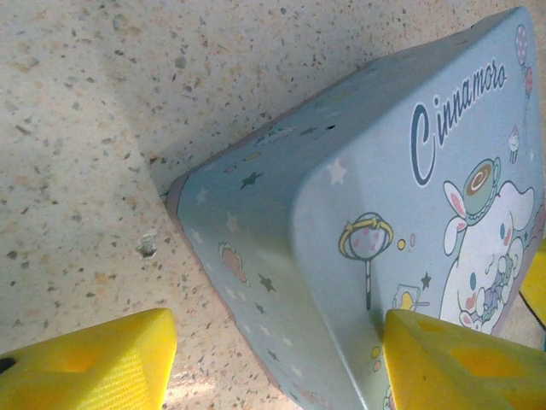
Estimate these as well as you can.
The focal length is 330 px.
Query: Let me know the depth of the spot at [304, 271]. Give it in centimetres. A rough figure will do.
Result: 7
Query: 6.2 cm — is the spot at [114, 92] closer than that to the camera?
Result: nope
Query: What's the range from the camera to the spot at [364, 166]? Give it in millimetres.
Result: 81
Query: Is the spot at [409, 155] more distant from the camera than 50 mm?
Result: yep
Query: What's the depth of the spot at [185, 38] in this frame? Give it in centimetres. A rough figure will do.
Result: 13
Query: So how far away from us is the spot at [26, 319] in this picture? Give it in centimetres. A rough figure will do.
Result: 10
